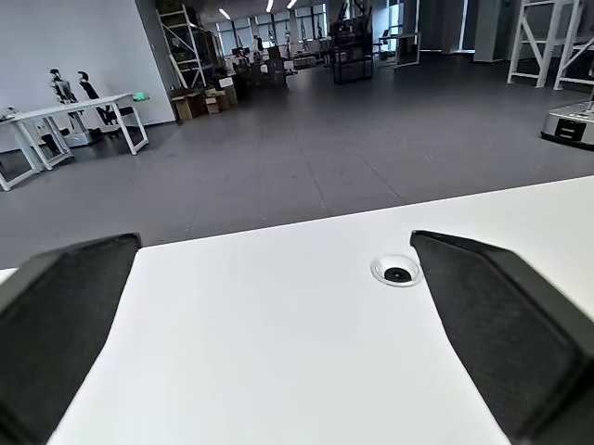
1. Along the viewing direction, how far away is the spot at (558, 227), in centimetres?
~41 centimetres.
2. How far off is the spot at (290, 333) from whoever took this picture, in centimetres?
~32 centimetres.
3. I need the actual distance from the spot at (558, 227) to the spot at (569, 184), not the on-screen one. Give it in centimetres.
~15 centimetres.
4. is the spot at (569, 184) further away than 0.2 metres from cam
Yes.
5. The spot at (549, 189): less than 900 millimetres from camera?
Yes.
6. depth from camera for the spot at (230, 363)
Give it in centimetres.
~29 centimetres.
